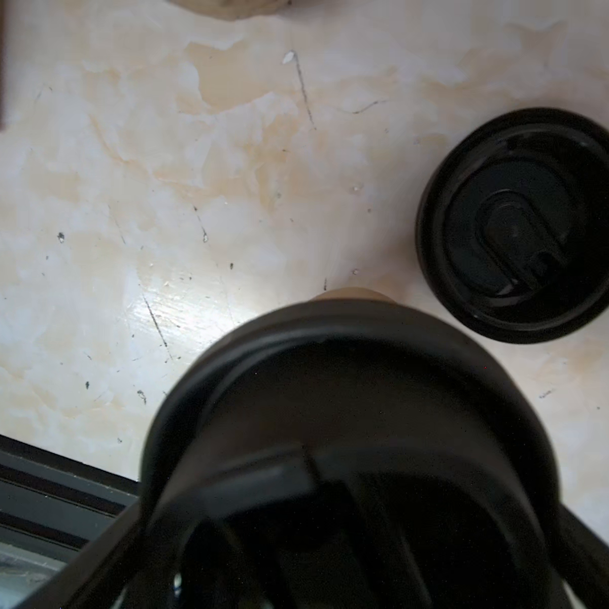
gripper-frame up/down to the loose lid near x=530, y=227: 0.043 m up
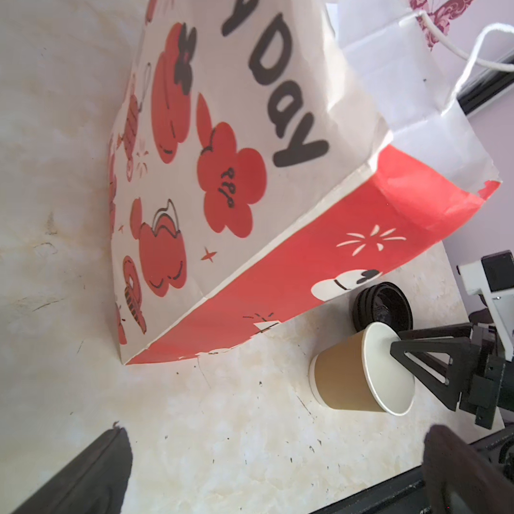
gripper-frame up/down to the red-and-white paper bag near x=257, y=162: 0.066 m up
